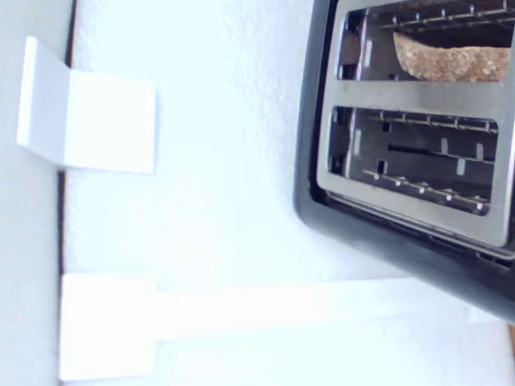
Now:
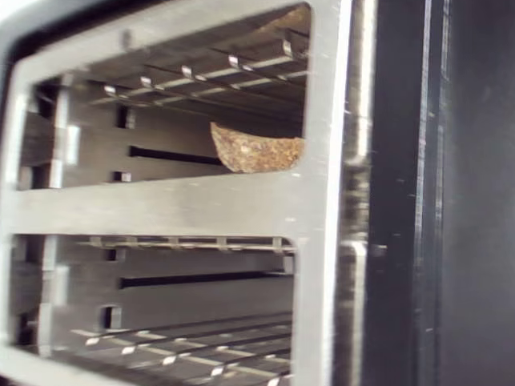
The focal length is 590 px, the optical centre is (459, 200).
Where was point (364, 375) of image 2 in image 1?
out of view
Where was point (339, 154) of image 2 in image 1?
out of view
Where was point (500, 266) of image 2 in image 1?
out of view
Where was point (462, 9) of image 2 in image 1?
out of view
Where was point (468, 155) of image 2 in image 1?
out of view
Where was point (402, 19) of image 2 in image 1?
out of view
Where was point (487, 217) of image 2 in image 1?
out of view
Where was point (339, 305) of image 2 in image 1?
out of view
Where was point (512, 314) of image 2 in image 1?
out of view
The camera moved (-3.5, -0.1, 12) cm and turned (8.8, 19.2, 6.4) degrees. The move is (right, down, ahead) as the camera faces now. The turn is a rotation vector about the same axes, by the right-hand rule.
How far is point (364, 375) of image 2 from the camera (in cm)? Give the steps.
Match in image 1: out of view, so can't triangulate
Depth ≈ 14.1 cm
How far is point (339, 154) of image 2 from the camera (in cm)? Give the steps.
Match in image 1: out of view, so can't triangulate
Depth ≈ 15.0 cm
